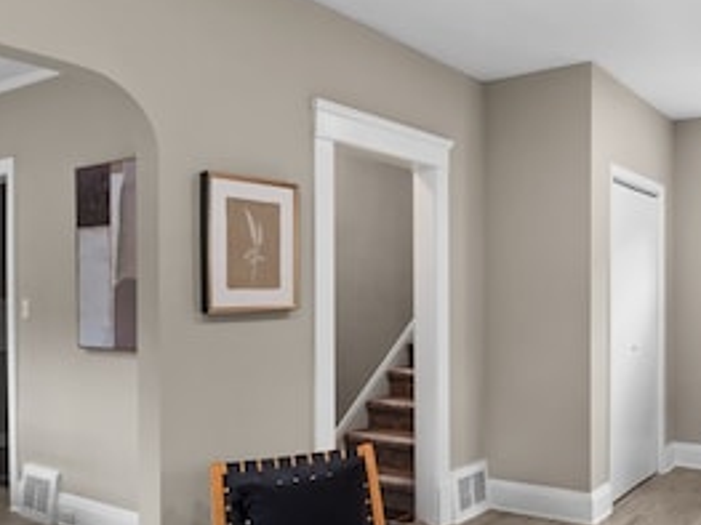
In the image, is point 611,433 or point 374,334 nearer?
point 611,433

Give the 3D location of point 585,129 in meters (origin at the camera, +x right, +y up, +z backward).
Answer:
(1.40, 0.79, -4.00)

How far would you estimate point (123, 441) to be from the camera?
167 inches

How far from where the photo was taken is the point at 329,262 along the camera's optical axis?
345cm

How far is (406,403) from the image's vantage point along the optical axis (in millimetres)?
4929

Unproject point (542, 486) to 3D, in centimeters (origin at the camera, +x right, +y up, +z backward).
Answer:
(118, -137, -410)

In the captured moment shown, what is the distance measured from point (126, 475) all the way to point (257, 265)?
1779 millimetres

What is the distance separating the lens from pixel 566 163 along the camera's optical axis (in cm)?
408

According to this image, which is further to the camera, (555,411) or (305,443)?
(555,411)

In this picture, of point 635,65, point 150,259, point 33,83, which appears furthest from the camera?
point 33,83

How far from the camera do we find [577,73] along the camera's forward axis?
4061 mm

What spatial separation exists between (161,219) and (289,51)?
1.02 m

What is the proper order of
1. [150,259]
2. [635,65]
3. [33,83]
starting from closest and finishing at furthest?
1. [150,259]
2. [635,65]
3. [33,83]

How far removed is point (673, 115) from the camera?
5.02 m

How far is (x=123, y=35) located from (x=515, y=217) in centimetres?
241

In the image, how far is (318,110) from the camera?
345 cm

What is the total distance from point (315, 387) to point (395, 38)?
6.24 feet

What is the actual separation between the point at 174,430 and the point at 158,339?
346 mm

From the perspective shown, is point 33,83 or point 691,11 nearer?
point 691,11

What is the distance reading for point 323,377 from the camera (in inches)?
134

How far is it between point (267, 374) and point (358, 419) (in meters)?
2.25

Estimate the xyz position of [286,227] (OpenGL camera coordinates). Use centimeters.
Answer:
(-23, 14, -324)

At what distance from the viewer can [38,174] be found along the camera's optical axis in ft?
16.0
